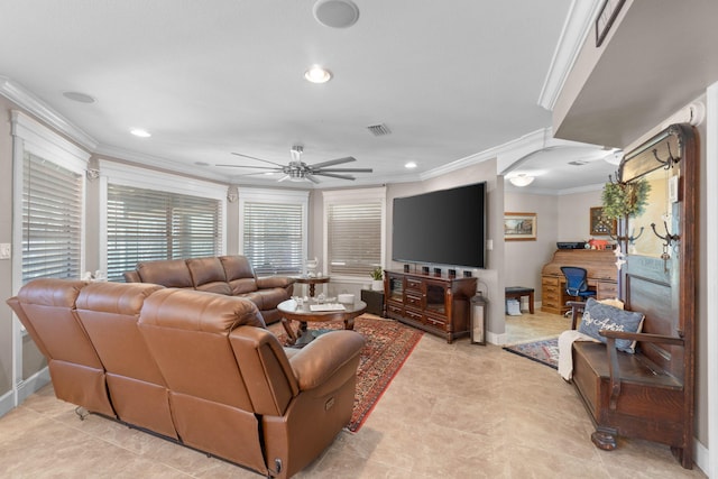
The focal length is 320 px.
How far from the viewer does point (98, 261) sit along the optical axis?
396 centimetres

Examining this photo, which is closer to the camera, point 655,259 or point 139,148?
point 655,259

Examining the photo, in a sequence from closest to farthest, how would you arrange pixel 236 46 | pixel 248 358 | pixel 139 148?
1. pixel 248 358
2. pixel 236 46
3. pixel 139 148

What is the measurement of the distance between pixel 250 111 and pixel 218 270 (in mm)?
2916

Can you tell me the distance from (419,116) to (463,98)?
1.58ft

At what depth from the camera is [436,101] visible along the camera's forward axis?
2676 mm

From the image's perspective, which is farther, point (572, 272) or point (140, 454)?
point (572, 272)

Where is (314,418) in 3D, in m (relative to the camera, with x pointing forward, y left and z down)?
(1.78, 0.25, 0.99)

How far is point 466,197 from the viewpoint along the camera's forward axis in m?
4.28

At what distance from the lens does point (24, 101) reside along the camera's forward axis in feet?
8.44

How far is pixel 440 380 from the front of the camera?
120 inches

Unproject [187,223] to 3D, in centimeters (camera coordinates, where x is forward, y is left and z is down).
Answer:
(514, 273, -25)

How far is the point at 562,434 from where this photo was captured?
2232mm

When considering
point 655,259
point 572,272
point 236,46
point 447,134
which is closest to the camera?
point 236,46

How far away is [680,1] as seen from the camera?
1184 mm

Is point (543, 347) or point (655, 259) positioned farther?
point (543, 347)

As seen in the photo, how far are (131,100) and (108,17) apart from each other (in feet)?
3.86

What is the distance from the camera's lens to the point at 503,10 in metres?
1.61

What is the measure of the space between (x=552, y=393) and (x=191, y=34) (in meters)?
3.78

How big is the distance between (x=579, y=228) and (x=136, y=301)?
7223 millimetres

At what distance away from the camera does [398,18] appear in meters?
1.67

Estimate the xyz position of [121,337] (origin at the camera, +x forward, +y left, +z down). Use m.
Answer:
(1.82, 1.34, 0.55)

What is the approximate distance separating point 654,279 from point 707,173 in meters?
0.86
